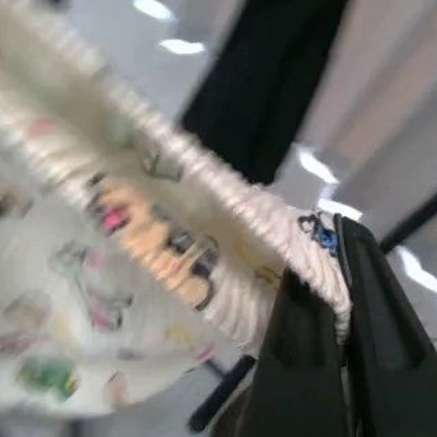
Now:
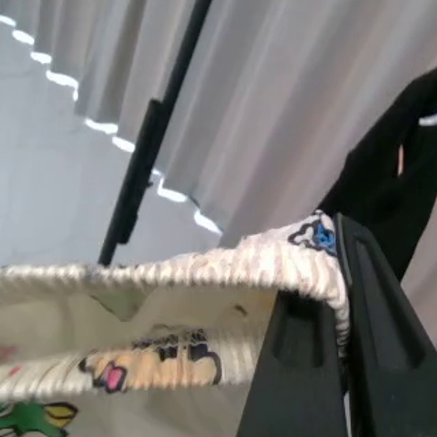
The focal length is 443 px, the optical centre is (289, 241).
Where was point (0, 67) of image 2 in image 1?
out of view
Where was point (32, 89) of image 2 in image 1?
out of view
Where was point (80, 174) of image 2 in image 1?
out of view
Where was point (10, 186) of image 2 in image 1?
out of view
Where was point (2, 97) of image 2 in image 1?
out of view
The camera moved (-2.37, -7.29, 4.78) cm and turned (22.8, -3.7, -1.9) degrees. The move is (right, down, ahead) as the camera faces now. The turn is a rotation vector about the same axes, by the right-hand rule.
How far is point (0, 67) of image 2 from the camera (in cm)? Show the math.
Same point in image 1: out of view, so can't triangulate
Depth ≈ 181.3 cm
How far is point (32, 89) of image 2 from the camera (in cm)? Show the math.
Same point in image 1: out of view, so can't triangulate
Depth ≈ 178.7 cm
